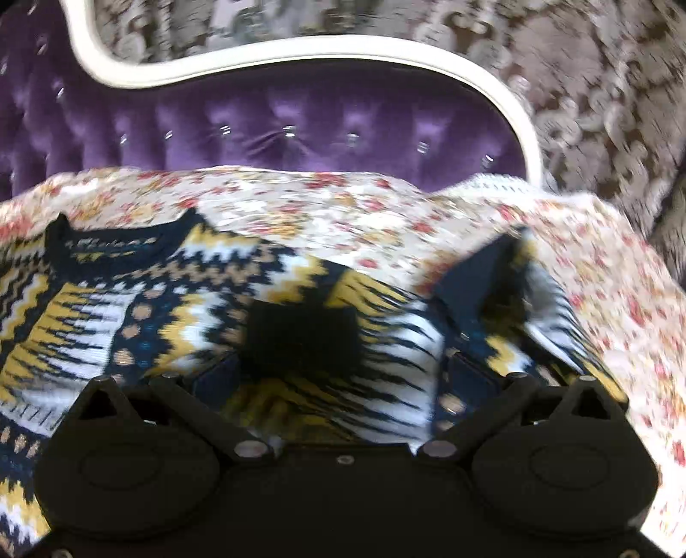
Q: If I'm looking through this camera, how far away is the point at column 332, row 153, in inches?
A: Looks like 15.6 in.
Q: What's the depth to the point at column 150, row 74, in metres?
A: Roughly 0.350 m.
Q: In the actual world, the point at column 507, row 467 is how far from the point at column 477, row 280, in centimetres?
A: approx 14.1 cm
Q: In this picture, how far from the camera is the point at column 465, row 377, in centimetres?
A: Maybe 11.0 cm.
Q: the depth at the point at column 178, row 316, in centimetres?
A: That's 16.3 cm.
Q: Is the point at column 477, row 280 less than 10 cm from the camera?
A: nope
